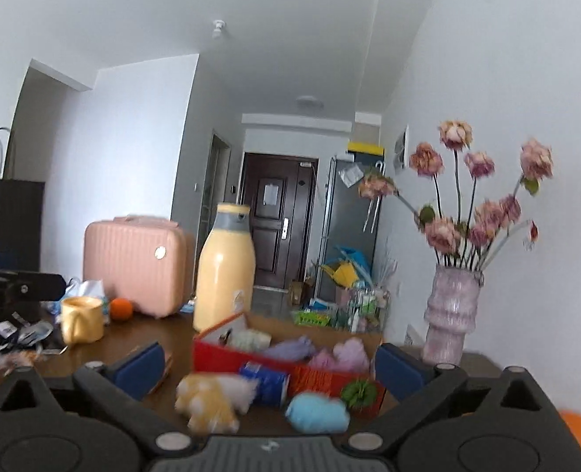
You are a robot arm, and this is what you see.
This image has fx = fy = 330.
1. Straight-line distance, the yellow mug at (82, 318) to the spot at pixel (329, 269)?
~274 cm
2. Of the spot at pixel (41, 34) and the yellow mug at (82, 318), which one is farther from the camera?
the spot at pixel (41, 34)
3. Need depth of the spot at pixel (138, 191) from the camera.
~301 cm
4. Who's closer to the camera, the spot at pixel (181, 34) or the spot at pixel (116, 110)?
the spot at pixel (181, 34)
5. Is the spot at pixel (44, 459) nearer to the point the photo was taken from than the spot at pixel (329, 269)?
yes
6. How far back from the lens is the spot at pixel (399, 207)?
~245 cm
